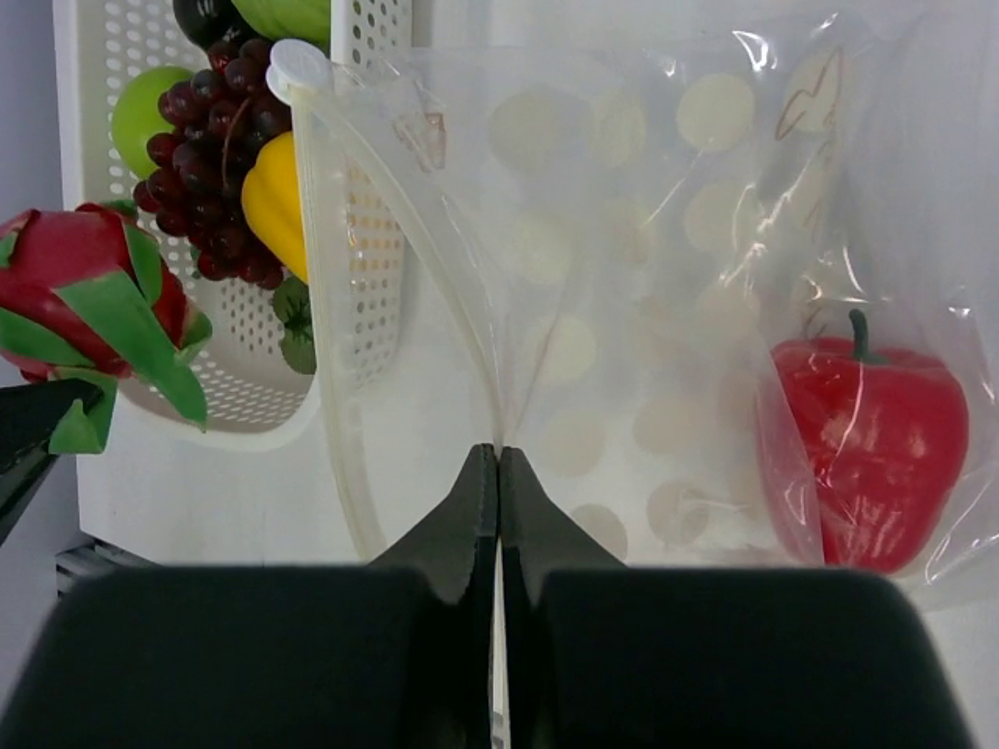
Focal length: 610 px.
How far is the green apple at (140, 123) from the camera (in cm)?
37.9
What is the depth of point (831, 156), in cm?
26.9
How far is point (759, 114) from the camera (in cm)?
28.1
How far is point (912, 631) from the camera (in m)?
0.033
